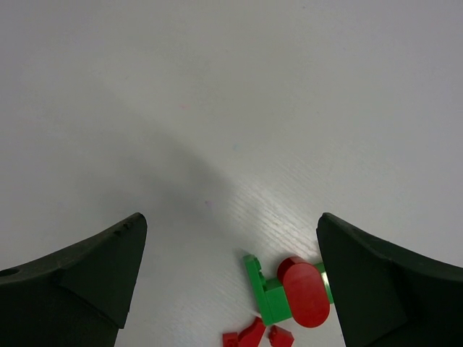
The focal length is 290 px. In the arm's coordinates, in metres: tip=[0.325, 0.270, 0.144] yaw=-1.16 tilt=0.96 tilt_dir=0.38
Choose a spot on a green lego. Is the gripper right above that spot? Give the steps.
Green lego: at (269, 292)
Spot straight below the gripper: (227, 214)
Error right in the image ≈ 0.038 m
Error up in the image ≈ -0.075 m
Image right, in the arm's axes = (cos(yaw), sin(yaw)) = (cos(-1.16), sin(-1.16)) = (0.399, -0.917)
Image up, in the arm's axes = (-sin(yaw), cos(yaw)) = (0.917, 0.399)
Move = error right × image right + error up × image up = 0.038 × (0.399, -0.917) + (-0.075) × (0.917, 0.399) = (-0.054, -0.065) m
Target = tip + move = (0.325, 0.270) + (-0.054, -0.065) = (0.271, 0.205) m
Length of the move = √((-0.054)² + (-0.065)²) = 0.085 m
Lined up (within 0.02 m)? 0.085 ≥ 0.02, so no
